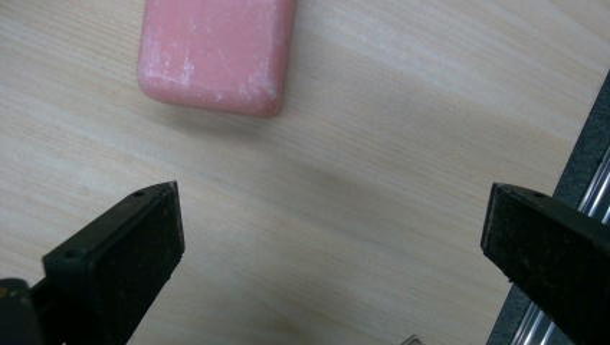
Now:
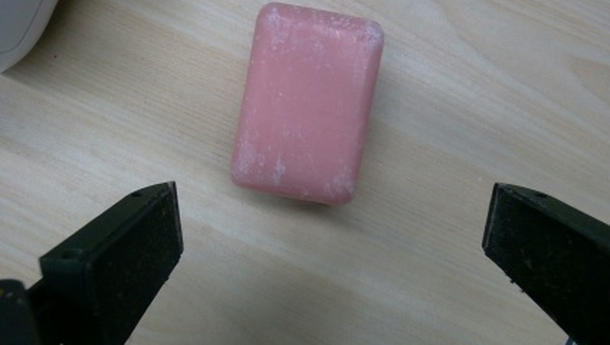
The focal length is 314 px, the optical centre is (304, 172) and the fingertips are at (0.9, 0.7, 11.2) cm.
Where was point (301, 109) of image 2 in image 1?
[208, 0]
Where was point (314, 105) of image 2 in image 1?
out of view
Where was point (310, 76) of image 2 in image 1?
out of view
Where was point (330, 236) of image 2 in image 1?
[264, 161]
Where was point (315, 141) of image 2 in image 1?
[226, 36]
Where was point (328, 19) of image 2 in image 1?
out of view
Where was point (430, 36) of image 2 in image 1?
out of view
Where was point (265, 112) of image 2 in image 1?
[168, 5]
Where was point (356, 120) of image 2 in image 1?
[272, 10]
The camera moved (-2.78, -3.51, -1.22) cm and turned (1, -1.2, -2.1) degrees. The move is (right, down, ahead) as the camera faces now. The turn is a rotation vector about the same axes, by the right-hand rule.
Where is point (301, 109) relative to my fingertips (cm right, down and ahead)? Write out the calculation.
Match in image 1: (208, 0)
Lens distortion: small
Without the rotation = (208, 0) rotated by (-1, 1.2, 2.1) degrees = (222, 5)
Shift in y = 5 - 109 = -104 px
Pixels from centre = 5 - 172 = -167 px
Depth = (focal length * move down - pixels from centre * move ahead) / shift = (314 * (-3.51) - (-167) * (-1.22)) / (-104) = (-1102.14 - 203.74) / (-104) = -1305.88 / (-104) = 12.6 cm
Right of the camera = (x - centre x) * depth / focal length = (301 - 304) * 12.6 / 314 = -0.1 cm
Down from the camera = (y - centre y) * depth / focal length = (109 - 172) * 12.6 / 314 = -2.5 cm
Offset = (right, down, depth) - fingertips = (-0.1, -2.5, 12.6) - (0.9, 0.7, 11.2) = (-1.0, -3.2, 1.4) cm
Is that point where the fingertips would close? no
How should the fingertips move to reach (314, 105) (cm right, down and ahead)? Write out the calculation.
Match in image 1: out of view, so can't triangulate
Depth: about 12.4 cm
Right of the camera = (x - centre x) * depth / focal length = (314 - 304) * 12.4 / 314 = 0.4 cm
Down from the camera = (y - centre y) * depth / focal length = (105 - 172) * 12.4 / 314 = -2.6 cm
Offset = (right, down, depth) - fingertips = (0.4, -2.6, 12.4) - (0.9, 0.7, 11.2) = (-0.5, -3.3, 1.2) cm
Is that point where the fingertips would close? no
